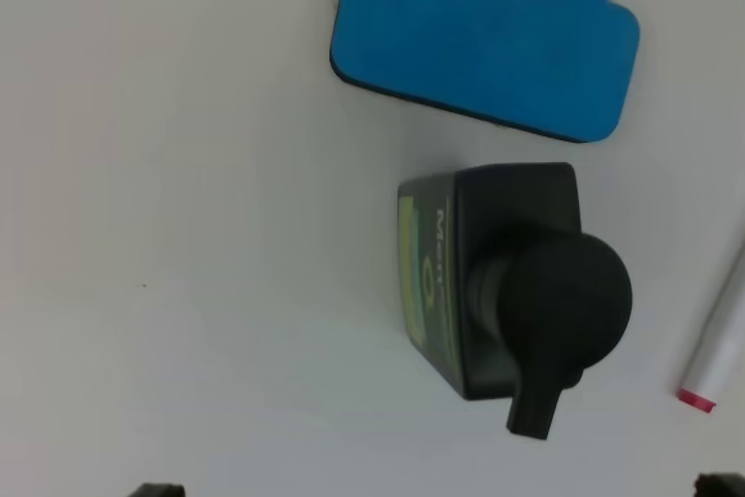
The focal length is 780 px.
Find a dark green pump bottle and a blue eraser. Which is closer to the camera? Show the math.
Dark green pump bottle: pixel (519, 299), depth ≈ 17.4 cm
Blue eraser: pixel (542, 67), depth ≈ 28.9 cm
Depths: 17.4 < 28.9
Answer: dark green pump bottle
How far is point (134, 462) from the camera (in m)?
0.298
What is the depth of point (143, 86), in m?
0.279
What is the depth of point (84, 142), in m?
0.278
